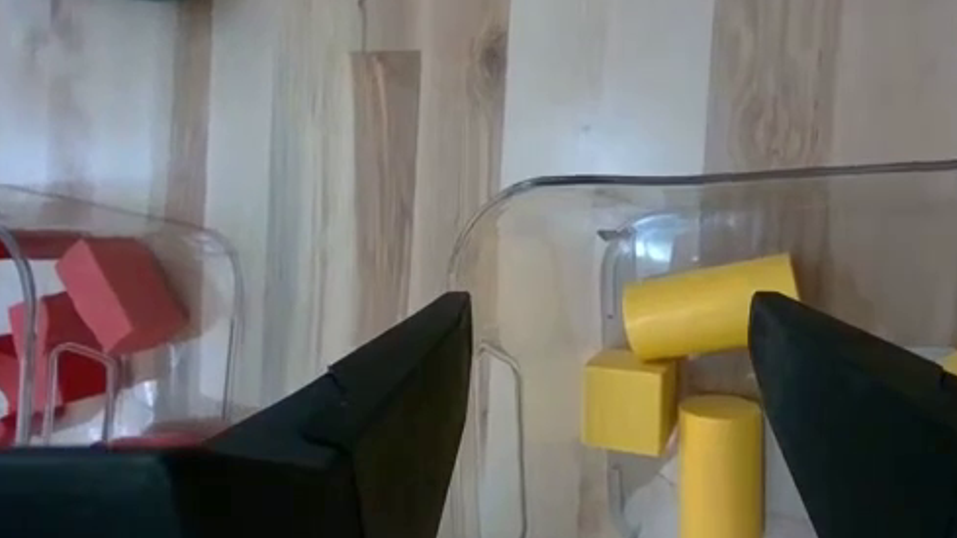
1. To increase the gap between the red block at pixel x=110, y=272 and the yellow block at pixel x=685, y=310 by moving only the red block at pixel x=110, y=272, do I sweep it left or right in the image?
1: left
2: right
1
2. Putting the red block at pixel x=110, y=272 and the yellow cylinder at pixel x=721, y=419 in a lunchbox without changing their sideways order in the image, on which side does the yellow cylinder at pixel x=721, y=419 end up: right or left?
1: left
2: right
2
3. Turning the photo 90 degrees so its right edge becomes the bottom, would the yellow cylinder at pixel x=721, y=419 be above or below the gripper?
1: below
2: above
1
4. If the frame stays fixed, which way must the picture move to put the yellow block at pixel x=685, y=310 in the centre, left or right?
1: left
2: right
1
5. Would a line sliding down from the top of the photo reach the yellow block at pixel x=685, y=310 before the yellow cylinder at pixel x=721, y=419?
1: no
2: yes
2
